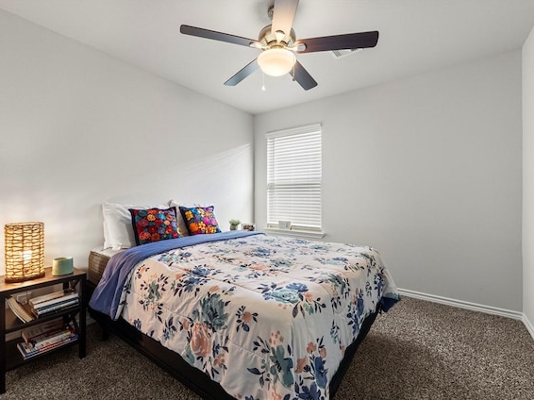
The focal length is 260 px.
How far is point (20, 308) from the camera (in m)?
1.790
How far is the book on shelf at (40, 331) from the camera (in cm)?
199.3
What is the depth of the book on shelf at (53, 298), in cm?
185.7
